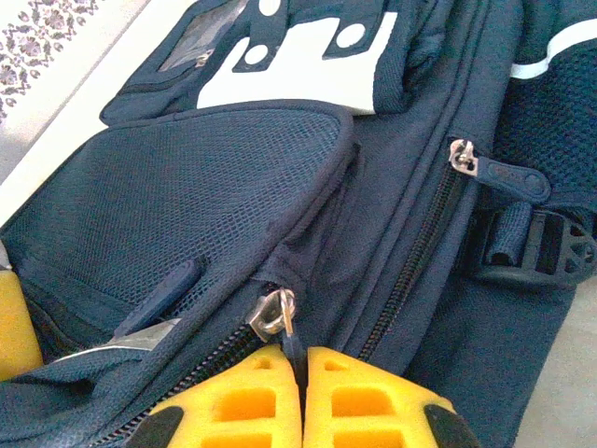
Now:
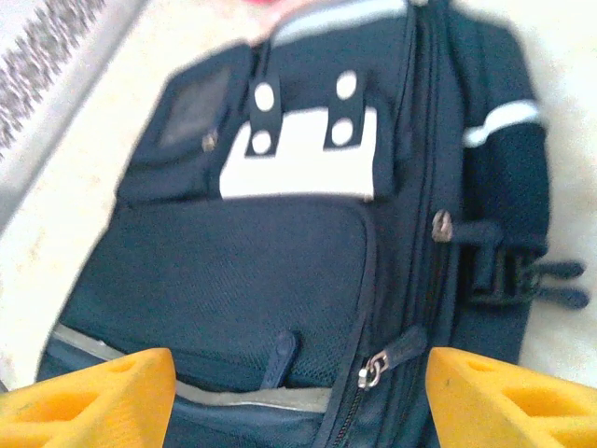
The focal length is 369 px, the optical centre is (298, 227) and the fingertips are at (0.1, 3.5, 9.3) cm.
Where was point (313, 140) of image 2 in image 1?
[315, 48]
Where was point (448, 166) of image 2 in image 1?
[484, 86]
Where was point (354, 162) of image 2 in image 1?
[355, 70]
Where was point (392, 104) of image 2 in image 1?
[419, 5]
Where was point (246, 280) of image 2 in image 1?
[180, 198]
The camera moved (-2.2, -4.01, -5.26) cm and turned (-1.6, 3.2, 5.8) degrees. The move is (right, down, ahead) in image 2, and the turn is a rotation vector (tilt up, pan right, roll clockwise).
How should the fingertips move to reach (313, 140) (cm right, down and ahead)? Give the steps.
In image 1: (315, 48)
Lens distortion: small
Corrected for the turn = (315, 48) rotated by (1.6, -3.2, -5.8) degrees = (276, 35)
Parallax in y = 35 − 140 = -105 px
Pixels from centre = 35 − 227 = -192 px
Depth = (focal length × move down − pixels from centre × move ahead) ÷ parallax = (369 × (-4.01) − (-192) × (-5.26)) ÷ (-105) = (-1479.69 − 1009.92) ÷ (-105) = -2489.61 ÷ (-105) = 23.7 cm
Right of the camera = (x − centre x) × depth ÷ focal length = (313 − 298) × 23.7 ÷ 369 = 1.0 cm
Down from the camera = (y − centre y) × depth ÷ focal length = (140 − 227) × 23.7 ÷ 369 = -5.6 cm
Offset = (right, down, depth) − fingertips = (1.0, -5.6, 23.7) − (0.1, 3.5, 9.3) = (0.9, -9.1, 14.4) cm
Between the fingers? no
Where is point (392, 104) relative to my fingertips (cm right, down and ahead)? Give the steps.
In image 1: (419, 5)
Lens distortion: small
Corrected for the turn = (419, 5) rotated by (1.6, -3.2, -5.8) degrees = (375, -16)
Parallax in y = -16 − 104 = -120 px
Pixels from centre = -16 − 227 = -243 px
Depth = (focal length × move down − pixels from centre × move ahead) ÷ parallax = (369 × (-4.01) − (-243) × (-5.26)) ÷ (-120) = (-1479.69 − 1278.18) ÷ (-120) = -2757.87 ÷ (-120) = 23.0 cm
Right of the camera = (x − centre x) × depth ÷ focal length = (392 − 298) × 23.0 ÷ 369 = 5.9 cm
Down from the camera = (y − centre y) × depth ÷ focal length = (104 − 227) × 23.0 ÷ 369 = -7.7 cm
Offset = (right, down, depth) − fingertips = (5.9, -7.7, 23.0) − (0.1, 3.5, 9.3) = (5.8, -11.2, 13.7) cm
Between the fingers? no
